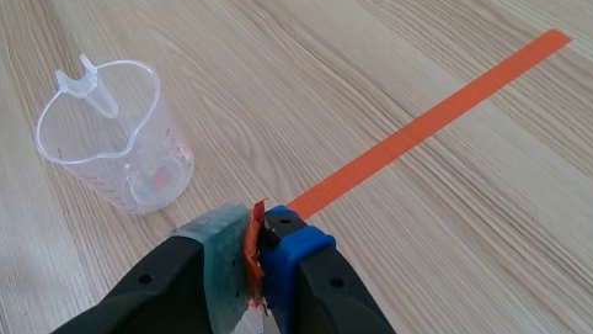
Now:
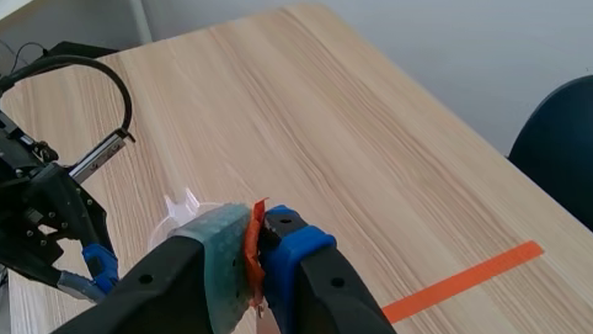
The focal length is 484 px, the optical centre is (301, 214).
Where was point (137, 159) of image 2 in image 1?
[50, 51]
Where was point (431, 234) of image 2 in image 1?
[415, 52]
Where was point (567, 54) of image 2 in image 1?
out of view
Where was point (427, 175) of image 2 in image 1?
out of view
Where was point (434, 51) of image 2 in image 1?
out of view
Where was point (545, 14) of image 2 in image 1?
out of view
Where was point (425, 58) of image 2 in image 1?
out of view
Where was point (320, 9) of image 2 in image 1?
out of view
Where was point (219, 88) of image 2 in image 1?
out of view
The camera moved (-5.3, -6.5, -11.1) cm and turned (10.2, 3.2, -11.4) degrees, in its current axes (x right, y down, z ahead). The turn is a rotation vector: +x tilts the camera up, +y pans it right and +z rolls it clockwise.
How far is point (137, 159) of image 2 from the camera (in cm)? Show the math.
In image 1: (50, 51)
Lens distortion: small
With the camera's turn undone = (50, 51) rotated by (-10.2, -3.2, 11.4) degrees = (57, 92)
Parallax in x = 57 − 137 = -80 px
Pixels from centre = 57 − 301 = -244 px
Depth = (focal length × move right − pixels from centre × move ahead) / parallax = (484 × (-5.3) − (-244) × (-11.1)) / (-80) = (-2565.2 − 2708.4) / (-80) = -5273.6 / (-80) = 65.9 cm
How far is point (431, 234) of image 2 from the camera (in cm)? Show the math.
In image 1: (415, 52)
Lens distortion: small
With the camera's turn undone = (415, 52) rotated by (-10.2, -3.2, 11.4) degrees = (403, 166)
Parallax in y = 166 − 234 = -68 px
Pixels from centre = 166 − 214 = -48 px
Depth = (focal length × move down − pixels from centre × move ahead) / parallax = (484 × (-6.5) − (-48) × (-11.1)) / (-68) = (-3146 − 532.8) / (-68) = -3678.8 / (-68) = 54.1 cm
